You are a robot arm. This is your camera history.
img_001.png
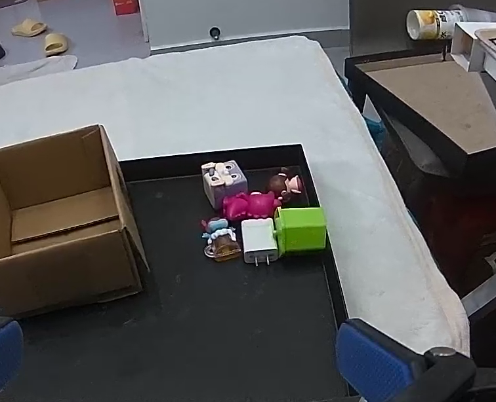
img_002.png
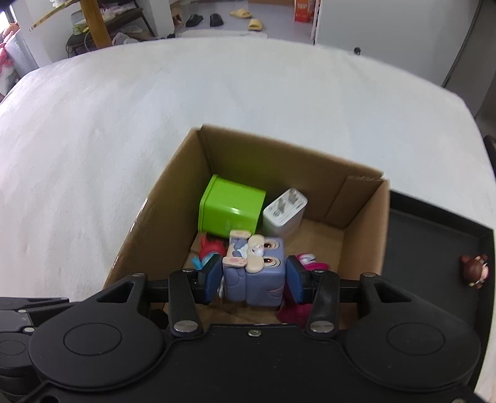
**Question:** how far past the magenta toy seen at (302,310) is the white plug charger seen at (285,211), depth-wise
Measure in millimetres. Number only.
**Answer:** 38

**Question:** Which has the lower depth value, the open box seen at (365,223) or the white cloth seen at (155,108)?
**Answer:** open box

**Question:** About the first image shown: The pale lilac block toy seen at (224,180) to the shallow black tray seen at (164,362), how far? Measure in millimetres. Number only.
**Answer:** 228

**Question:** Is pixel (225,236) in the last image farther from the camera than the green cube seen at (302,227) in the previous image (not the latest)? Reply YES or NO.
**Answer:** NO

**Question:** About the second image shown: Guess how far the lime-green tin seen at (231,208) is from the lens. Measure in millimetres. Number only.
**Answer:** 186

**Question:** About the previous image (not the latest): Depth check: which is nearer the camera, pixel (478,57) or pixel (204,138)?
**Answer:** pixel (478,57)

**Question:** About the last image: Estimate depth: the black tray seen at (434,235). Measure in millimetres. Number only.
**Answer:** 226

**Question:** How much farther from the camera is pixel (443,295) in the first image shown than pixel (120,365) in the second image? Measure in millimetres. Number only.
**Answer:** 436

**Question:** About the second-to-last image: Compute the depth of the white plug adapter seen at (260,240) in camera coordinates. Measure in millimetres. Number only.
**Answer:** 525

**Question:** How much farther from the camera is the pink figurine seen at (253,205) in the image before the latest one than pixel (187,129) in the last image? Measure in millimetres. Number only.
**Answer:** 245

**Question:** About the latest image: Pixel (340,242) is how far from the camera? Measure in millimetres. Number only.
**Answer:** 218

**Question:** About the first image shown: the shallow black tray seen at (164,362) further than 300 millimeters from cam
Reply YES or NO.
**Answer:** YES

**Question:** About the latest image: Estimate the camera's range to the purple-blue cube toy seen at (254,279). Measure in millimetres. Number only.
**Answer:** 124

